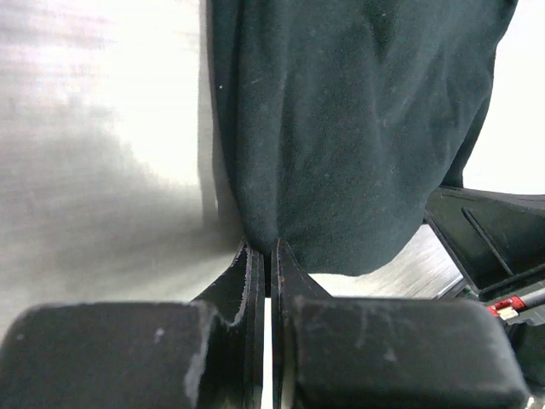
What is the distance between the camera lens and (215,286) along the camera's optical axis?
0.091 metres

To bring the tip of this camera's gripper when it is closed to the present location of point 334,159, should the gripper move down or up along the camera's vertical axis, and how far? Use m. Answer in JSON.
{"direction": "up", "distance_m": 0.039}

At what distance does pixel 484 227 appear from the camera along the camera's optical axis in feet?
0.691

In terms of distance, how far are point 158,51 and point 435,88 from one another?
0.164 meters

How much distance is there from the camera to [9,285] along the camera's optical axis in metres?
0.093

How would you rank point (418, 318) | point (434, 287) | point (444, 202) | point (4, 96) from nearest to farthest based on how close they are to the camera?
point (418, 318) < point (4, 96) < point (444, 202) < point (434, 287)

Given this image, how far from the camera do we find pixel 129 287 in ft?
0.389

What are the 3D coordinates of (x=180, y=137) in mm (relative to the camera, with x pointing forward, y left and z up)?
(114, 32, 23)

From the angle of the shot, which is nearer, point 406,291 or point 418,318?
point 418,318

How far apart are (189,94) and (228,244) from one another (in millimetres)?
64

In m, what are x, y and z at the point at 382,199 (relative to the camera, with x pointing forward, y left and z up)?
(0.180, -0.059, 0.004)

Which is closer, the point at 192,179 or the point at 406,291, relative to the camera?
the point at 192,179

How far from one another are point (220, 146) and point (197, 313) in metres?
0.098

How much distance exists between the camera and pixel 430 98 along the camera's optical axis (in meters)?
0.195

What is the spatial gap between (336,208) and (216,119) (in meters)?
0.071

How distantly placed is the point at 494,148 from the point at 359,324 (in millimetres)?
405

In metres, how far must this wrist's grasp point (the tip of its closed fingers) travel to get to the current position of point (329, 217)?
0.033

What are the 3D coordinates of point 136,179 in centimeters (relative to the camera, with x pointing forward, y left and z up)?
(10.8, 4.4, 0.9)

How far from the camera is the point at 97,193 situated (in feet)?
0.332

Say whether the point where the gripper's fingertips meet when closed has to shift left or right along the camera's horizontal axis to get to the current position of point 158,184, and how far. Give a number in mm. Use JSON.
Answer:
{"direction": "left", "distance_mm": 36}

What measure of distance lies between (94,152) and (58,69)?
2.3cm

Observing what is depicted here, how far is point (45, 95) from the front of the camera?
8.5 centimetres

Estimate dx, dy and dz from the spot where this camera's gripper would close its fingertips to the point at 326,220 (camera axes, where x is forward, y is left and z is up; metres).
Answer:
(0.008, -0.028, 0.012)

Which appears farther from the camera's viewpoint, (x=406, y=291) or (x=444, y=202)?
(x=406, y=291)

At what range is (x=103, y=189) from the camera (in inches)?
4.01

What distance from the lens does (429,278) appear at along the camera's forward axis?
357 mm

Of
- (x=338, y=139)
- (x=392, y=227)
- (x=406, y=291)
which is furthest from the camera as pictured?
(x=406, y=291)
